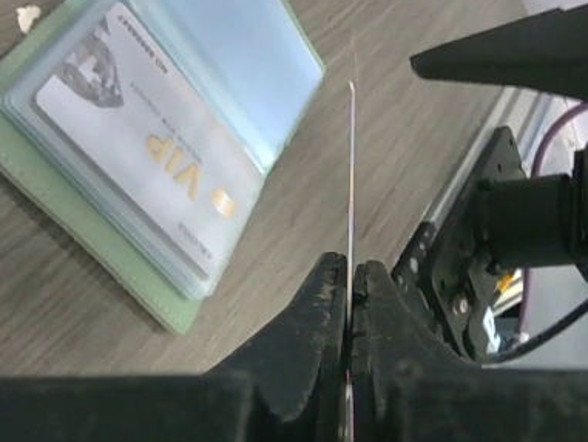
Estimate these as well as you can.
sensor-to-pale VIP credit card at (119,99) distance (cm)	21.7
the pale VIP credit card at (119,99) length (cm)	8.7
